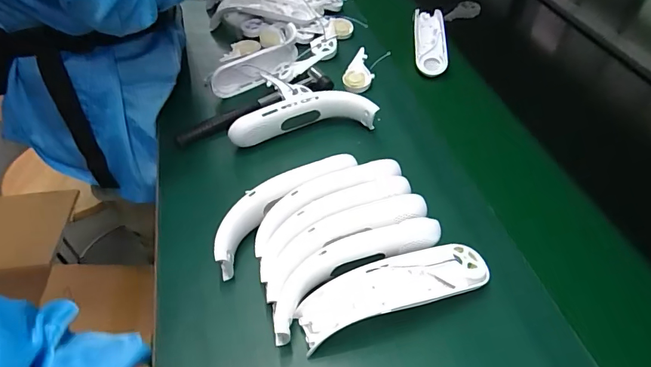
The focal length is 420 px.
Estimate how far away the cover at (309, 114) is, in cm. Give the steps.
Endpoints: (228, 128), (378, 106)
Physical size ≈ 20.9 cm
Size in the image = sqrt((378 - 228)^2 + (128 - 106)^2) = 152 px
Distance = focal length * physical size / size in the image = 420 * 20.9 / 152 = 57.8 cm
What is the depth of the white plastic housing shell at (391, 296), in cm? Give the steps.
Endpoints: (299, 325), (478, 253)
Physical size ≈ 19.0 cm
Size in the image = sqrt((478 - 299)^2 + (325 - 253)^2) = 193 px
Distance = focal length * physical size / size in the image = 420 * 19.0 / 193 = 41.3 cm
